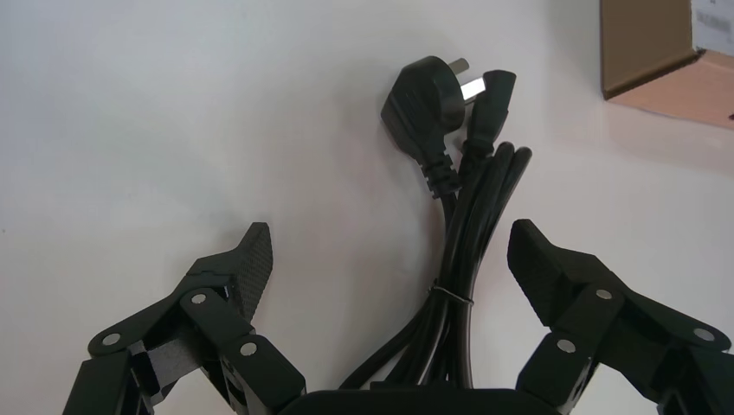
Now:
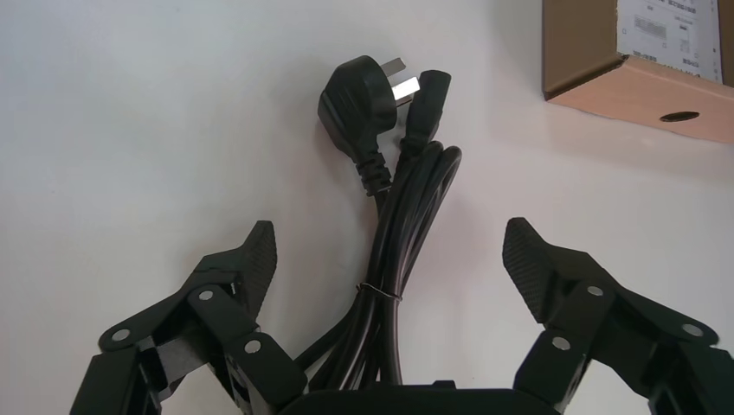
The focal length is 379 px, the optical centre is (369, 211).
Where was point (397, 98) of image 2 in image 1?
[466, 98]
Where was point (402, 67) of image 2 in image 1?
[466, 67]
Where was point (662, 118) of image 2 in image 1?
[730, 117]
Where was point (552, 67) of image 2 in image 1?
[612, 65]
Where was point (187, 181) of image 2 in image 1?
[256, 184]
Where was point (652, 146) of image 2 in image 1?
[718, 146]
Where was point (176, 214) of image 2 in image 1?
[246, 217]
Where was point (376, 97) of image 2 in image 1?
[445, 97]
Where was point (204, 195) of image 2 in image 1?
[272, 198]
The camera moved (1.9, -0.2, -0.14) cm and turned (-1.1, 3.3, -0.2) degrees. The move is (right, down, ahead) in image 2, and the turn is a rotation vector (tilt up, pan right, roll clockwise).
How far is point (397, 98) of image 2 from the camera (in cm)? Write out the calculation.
Same point in image 1: (466, 98)
Lens distortion: small
With the camera's turn undone = (466, 98) rotated by (1.1, -3.3, 0.2) degrees = (444, 92)
Disparity in x = 444 − 397 = 47 px
Pixels from centre = 444 − 369 = 75 px
Depth = (focal length × move right − pixels from centre × move ahead) / disparity = (379 × 1.9 − 75 × (-0.14)) / 47 = (720.1 − (-10.5)) / 47 = 730.6 / 47 = 15.5 cm
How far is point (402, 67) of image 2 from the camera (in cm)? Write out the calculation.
Same point in image 1: (466, 67)
Lens distortion: small
With the camera's turn undone = (466, 67) rotated by (1.1, -3.3, 0.2) degrees = (444, 61)
Disparity in x = 444 − 402 = 42 px
Pixels from centre = 444 − 369 = 75 px
Depth = (focal length × move right − pixels from centre × move ahead) / disparity = (379 × 1.9 − 75 × (-0.14)) / 42 = (720.1 − (-10.5)) / 42 = 730.6 / 42 = 17.4 cm
